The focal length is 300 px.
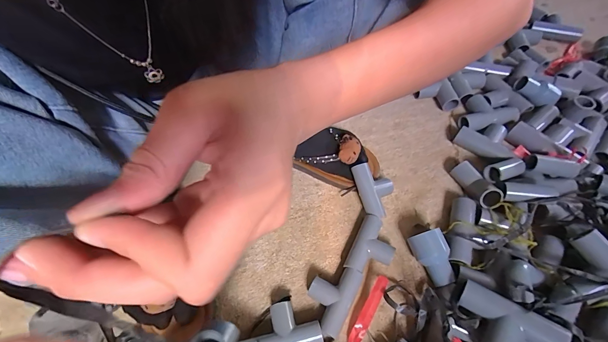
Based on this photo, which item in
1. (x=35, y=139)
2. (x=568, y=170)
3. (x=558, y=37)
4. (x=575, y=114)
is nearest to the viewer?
(x=35, y=139)

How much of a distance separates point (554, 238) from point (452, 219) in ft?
0.425

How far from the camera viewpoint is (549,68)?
0.656m

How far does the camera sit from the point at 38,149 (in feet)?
0.682

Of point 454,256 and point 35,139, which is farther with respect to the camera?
point 454,256

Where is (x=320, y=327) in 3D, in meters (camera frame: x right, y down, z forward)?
(0.020, 0.193, 0.372)

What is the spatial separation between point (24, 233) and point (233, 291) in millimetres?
287

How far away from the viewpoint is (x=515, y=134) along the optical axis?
53.9 cm

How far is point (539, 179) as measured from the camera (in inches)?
18.79

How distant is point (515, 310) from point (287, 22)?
0.400m

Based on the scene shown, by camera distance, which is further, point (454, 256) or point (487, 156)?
point (487, 156)

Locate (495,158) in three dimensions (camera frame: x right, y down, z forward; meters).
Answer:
(0.322, -0.021, 0.509)

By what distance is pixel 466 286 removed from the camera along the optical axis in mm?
374

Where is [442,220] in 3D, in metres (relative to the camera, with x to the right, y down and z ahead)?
(0.217, 0.077, 0.474)

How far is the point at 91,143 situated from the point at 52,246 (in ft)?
0.652

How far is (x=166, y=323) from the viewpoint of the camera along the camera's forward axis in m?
0.389

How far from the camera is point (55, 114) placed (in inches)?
8.65

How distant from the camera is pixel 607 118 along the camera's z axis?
55.6cm

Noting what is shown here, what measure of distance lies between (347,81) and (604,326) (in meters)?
0.445

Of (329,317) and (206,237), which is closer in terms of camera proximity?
(206,237)

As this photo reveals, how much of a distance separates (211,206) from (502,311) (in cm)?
39.2

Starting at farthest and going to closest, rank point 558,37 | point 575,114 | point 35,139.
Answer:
point 558,37 → point 575,114 → point 35,139

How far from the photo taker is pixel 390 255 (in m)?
0.428
